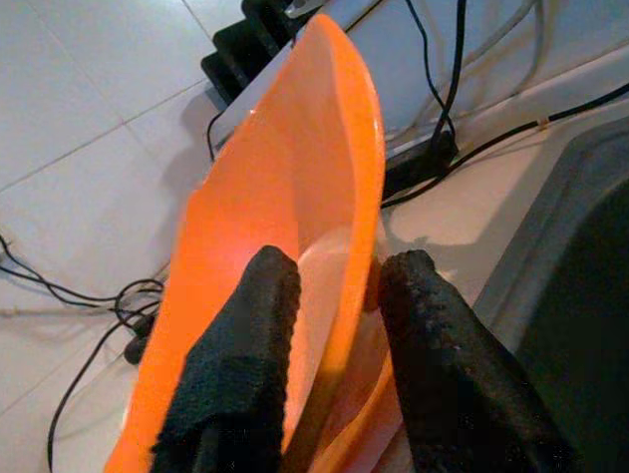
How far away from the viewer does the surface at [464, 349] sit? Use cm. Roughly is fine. Depth: 7 centimetres.
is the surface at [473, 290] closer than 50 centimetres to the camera yes
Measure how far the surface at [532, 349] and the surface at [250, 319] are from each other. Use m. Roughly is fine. roughly 0.19 metres
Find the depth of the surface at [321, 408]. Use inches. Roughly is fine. Depth: 3 inches.
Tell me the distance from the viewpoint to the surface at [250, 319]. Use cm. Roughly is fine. Roughly 7 centimetres.
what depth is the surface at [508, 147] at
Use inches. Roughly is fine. About 15 inches from the camera.
